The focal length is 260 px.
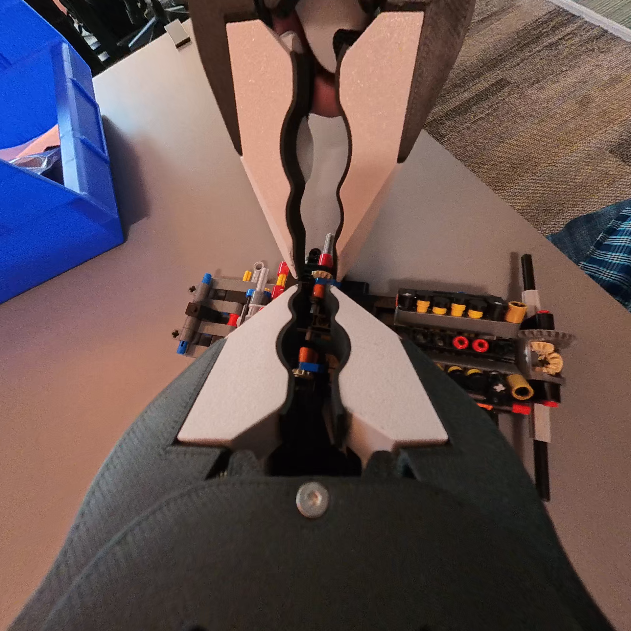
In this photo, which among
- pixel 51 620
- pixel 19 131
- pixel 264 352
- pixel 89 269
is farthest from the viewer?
pixel 19 131

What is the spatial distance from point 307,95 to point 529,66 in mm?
1670

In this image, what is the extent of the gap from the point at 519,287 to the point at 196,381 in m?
0.176

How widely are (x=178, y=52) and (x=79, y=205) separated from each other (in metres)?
0.245

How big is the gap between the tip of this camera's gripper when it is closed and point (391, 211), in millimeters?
85

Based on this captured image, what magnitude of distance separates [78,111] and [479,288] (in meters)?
0.320

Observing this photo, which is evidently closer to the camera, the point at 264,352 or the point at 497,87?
the point at 264,352

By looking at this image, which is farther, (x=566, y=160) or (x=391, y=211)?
(x=566, y=160)

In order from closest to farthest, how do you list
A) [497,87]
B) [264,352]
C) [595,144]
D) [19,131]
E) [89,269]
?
[264,352]
[89,269]
[19,131]
[595,144]
[497,87]

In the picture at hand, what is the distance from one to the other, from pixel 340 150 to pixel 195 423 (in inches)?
8.57

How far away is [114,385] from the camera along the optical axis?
0.602 ft

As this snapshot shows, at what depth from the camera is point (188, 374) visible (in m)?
0.080

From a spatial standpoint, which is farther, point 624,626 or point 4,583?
point 4,583

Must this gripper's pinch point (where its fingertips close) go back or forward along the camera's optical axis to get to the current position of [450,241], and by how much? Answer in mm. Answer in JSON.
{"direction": "forward", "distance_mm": 19}

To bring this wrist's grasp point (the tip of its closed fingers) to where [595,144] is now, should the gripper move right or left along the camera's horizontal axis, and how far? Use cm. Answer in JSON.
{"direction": "right", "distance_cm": 102.5}

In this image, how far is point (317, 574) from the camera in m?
0.041

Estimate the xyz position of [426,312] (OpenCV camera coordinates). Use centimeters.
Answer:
(5.5, -0.1, 13.2)

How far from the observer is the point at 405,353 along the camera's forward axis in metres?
0.089

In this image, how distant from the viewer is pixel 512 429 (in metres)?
0.135

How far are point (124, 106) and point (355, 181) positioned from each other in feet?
1.048

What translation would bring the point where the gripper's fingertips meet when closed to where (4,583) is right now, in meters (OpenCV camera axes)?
(-0.185, 0.175, 0.005)

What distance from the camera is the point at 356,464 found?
0.140m

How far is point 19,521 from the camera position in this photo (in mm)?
167

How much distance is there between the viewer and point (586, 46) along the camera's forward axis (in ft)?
3.611

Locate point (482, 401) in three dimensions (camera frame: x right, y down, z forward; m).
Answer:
(0.076, 0.039, 0.120)

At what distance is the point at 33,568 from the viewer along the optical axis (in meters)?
0.157

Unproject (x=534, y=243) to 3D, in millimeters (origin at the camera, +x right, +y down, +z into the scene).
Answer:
(133, -44, 160)
